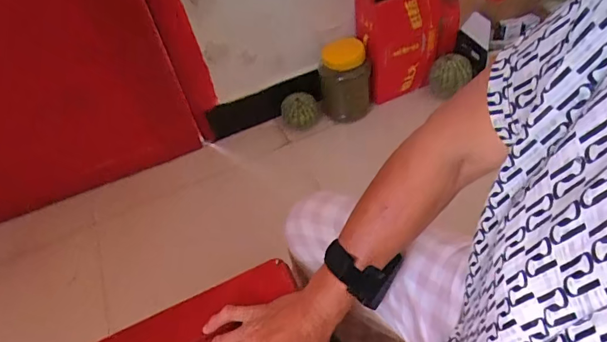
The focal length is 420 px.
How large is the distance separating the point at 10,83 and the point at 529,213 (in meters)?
1.30

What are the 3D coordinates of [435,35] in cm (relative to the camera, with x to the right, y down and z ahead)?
(49.7, -50.7, 157.3)

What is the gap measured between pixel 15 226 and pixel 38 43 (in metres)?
0.57

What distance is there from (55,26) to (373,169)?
1142 mm

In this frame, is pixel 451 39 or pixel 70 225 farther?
pixel 451 39

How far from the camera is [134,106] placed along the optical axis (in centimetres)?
123.6

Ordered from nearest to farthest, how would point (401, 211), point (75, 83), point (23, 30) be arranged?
point (401, 211), point (23, 30), point (75, 83)

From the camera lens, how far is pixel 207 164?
54.16 inches

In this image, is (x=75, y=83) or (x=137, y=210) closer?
(x=75, y=83)

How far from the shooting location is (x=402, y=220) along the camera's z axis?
15.33 inches

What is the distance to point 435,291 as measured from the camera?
0.48 metres

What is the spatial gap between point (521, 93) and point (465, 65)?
129.2 cm

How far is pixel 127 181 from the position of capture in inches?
51.50

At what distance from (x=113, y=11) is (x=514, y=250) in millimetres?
1024

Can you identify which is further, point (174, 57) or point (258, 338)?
point (174, 57)

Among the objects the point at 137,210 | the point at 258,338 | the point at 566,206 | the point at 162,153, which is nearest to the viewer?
the point at 566,206

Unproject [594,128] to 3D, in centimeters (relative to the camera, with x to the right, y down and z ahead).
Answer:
(14.5, -2.1, 20.9)

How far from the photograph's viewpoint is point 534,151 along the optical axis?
26.9 centimetres

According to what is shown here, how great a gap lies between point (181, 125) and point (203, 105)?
0.11 metres

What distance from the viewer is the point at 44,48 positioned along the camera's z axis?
1.06 m

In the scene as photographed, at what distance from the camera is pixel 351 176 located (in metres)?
1.62

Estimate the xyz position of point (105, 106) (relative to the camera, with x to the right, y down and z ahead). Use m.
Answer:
(-0.584, -0.190, 1.235)

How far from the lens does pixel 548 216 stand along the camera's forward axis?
0.733 ft
